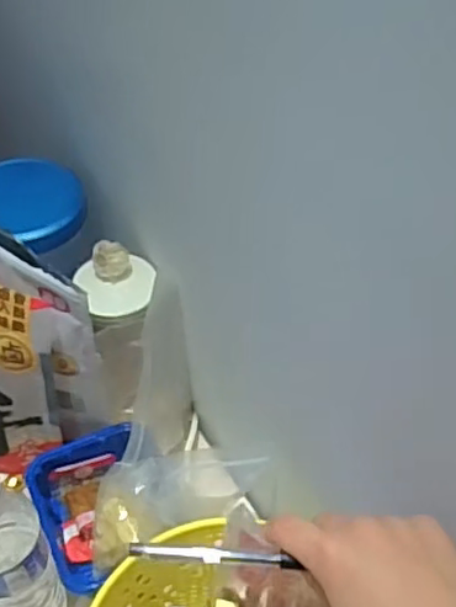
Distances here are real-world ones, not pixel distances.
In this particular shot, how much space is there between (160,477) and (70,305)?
0.542 ft

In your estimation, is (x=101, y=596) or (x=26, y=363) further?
(x=26, y=363)

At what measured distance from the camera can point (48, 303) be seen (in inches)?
24.94

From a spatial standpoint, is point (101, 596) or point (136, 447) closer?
point (101, 596)

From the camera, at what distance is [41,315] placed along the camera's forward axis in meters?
0.63

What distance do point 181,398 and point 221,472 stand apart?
0.319ft

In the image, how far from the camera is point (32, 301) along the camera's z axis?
2.060 feet

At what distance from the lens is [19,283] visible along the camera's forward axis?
632mm

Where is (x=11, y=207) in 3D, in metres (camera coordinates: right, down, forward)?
(-0.228, -0.101, 0.791)

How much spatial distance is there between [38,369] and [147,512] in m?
0.16

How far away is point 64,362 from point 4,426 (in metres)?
0.10

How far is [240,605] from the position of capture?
1.723 ft

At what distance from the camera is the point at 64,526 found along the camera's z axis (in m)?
0.72

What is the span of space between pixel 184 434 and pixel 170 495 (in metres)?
0.15

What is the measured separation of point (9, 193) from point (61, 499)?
322 millimetres

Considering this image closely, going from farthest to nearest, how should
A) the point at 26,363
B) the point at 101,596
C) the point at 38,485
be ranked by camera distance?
the point at 38,485
the point at 26,363
the point at 101,596

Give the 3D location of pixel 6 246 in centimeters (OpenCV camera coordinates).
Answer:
(-19.0, -4.9, 64.4)

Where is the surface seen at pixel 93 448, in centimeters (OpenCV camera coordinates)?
(-13.5, 14.6, 74.7)

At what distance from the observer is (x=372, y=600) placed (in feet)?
1.19

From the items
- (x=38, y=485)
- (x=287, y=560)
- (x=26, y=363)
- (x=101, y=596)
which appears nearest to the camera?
(x=287, y=560)

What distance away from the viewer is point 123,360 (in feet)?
2.58

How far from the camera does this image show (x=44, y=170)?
804mm
